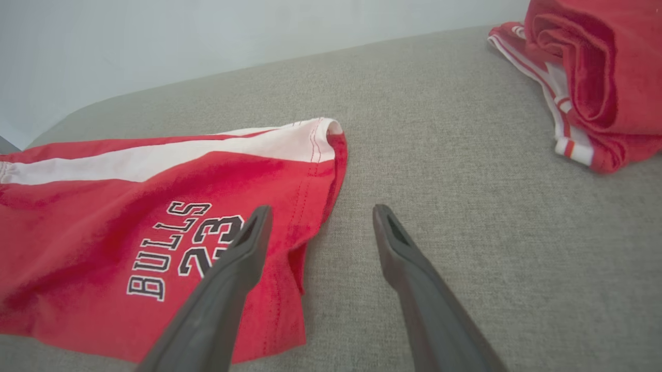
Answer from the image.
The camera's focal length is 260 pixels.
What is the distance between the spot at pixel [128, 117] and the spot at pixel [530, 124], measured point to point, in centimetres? Approximately 38.7 centimeters.
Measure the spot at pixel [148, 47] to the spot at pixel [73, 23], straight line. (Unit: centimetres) 15.5 centimeters
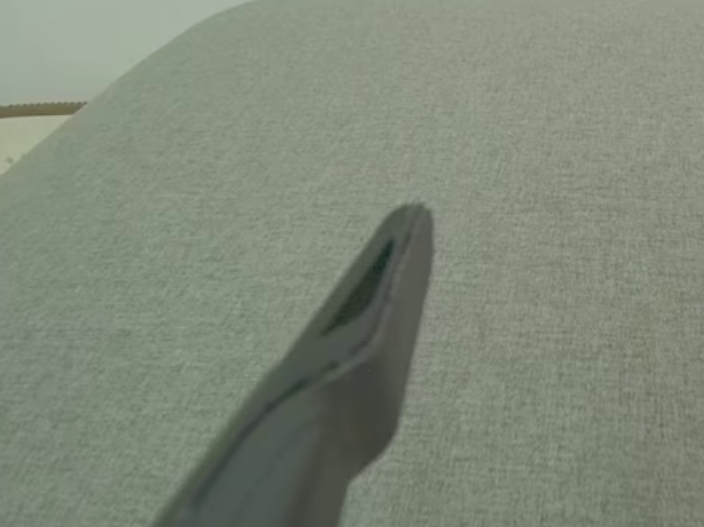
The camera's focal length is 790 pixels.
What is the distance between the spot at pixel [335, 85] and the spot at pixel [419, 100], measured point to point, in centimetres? Approximately 4.3 centimeters.
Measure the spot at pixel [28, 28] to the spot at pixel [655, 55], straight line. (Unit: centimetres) 60.8 centimeters
